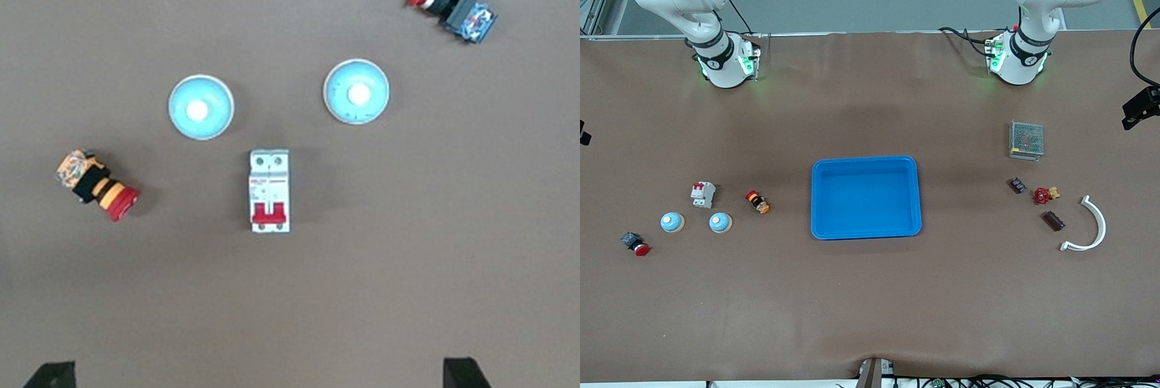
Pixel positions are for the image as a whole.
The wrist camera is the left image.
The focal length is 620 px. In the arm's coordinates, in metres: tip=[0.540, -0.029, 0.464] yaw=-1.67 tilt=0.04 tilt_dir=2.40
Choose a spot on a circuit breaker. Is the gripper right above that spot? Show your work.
Circuit breaker: pixel (270, 192)
Going straight down, the gripper lands at: (297, 133)
Offset right in the picture ~ -0.025 m
Offset up in the picture ~ -0.046 m
Picture right, in the arm's axes = (cos(yaw), sin(yaw)) = (cos(-1.67), sin(-1.67)) = (-0.099, -0.995)
Picture up, in the arm's axes = (-sin(yaw), cos(yaw)) = (0.995, -0.099)
Move = offset right * picture right + offset up * picture up = -0.025 * (-0.099, -0.995) + (-0.046) * (0.995, -0.099) = (-0.043, 0.029) m
Goal = tip + move = (0.540, -0.029) + (-0.043, 0.029) = (0.497, 0.000) m
Distance to move = sqrt((-0.043)**2 + 0.029**2) = 0.052 m
Lined up (within 0.02 m)? 0.052 >= 0.02, so no
